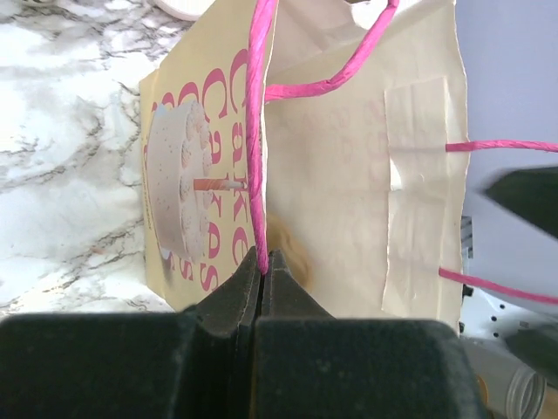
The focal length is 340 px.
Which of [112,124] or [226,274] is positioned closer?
[226,274]

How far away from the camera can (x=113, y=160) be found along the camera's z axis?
12.95 inches

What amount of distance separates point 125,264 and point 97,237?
0.038 meters

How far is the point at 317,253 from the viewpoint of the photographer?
24.1cm

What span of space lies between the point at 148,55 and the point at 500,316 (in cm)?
50.1

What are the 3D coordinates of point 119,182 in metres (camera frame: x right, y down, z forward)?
(-0.159, -0.031, 0.334)

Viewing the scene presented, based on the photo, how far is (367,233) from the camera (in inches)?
9.15

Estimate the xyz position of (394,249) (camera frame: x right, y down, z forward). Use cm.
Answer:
(7.6, 2.4, 22.9)

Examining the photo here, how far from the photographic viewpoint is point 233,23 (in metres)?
0.147

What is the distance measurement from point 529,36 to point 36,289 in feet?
2.522

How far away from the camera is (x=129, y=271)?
0.345m

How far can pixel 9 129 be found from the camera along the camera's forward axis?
28.2cm

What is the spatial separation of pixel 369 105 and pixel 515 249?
61.8 cm

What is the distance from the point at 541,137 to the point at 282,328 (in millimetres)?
719

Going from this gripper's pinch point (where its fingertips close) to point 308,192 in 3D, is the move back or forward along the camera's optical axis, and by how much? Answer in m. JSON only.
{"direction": "forward", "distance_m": 0.092}

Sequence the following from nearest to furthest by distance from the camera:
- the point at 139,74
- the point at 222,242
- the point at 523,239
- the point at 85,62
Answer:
the point at 222,242 < the point at 85,62 < the point at 139,74 < the point at 523,239

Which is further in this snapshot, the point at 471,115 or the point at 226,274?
the point at 471,115

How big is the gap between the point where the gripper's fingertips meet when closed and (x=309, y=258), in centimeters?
9.7

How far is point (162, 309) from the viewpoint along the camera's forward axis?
14.47 inches

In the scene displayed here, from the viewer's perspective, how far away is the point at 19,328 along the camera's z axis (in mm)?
33

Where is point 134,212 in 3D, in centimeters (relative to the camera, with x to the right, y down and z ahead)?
(-14.8, -0.1, 34.4)

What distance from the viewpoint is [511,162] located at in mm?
628

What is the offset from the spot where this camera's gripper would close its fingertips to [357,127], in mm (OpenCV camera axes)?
(57, -76, 77)

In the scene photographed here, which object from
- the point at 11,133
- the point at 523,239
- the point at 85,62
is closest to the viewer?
the point at 11,133

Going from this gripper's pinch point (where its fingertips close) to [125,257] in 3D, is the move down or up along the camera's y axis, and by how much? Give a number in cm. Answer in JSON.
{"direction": "down", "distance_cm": 2.6}

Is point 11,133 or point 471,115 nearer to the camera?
point 11,133

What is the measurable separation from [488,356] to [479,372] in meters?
0.036
